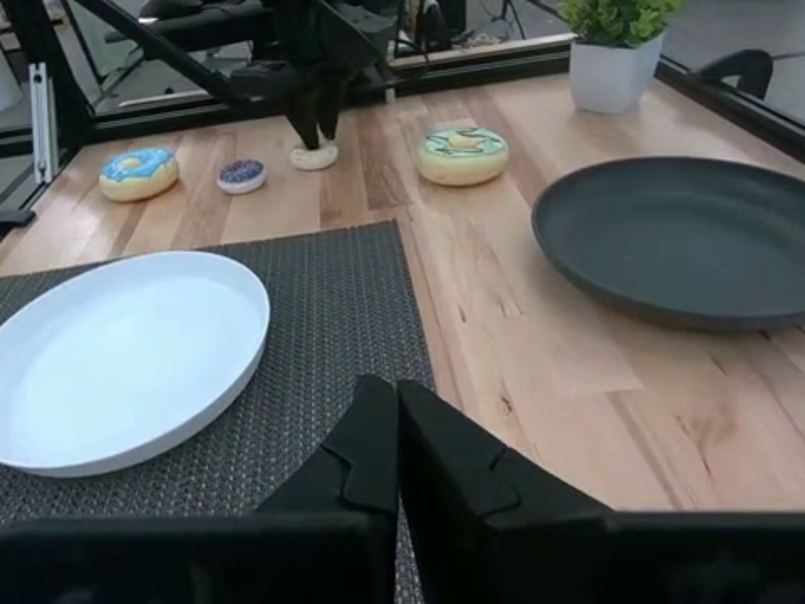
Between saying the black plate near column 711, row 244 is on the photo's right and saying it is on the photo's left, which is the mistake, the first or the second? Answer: The second.
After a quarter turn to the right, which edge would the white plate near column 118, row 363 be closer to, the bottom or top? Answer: Top.
